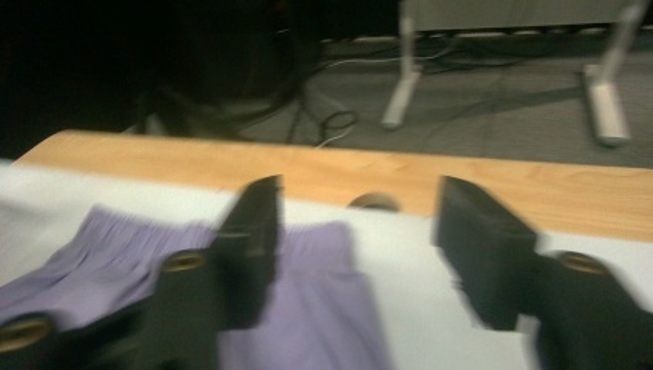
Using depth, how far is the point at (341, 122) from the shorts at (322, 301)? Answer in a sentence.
I get 1.29 metres.

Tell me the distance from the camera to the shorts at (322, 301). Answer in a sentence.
The camera is 0.23 metres from the shorts at (322, 301).

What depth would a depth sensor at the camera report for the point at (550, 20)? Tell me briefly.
1.26 metres.

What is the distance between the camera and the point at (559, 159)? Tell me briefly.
Somewhere near 1.10 metres.

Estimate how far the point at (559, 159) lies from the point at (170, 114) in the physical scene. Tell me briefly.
Looks like 1.52 metres.

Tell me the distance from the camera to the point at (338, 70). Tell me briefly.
1.81 metres.

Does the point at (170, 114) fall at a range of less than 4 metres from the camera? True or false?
true

